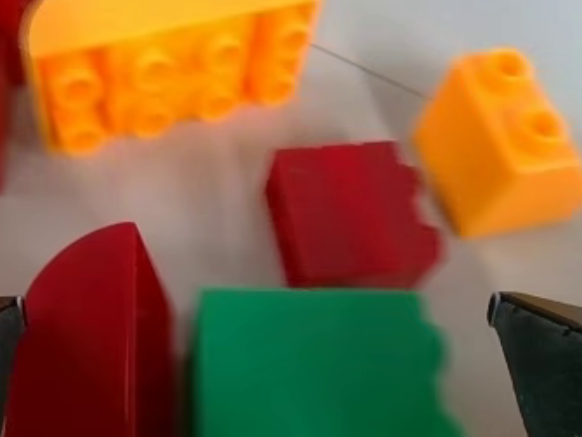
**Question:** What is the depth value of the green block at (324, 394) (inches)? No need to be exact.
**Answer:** 4 in

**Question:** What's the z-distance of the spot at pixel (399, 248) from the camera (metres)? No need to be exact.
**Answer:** 0.13 m

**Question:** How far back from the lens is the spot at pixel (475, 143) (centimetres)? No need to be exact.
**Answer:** 14 cm

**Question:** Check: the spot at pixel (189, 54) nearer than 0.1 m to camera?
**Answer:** no

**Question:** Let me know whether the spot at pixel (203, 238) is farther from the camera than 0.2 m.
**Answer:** no

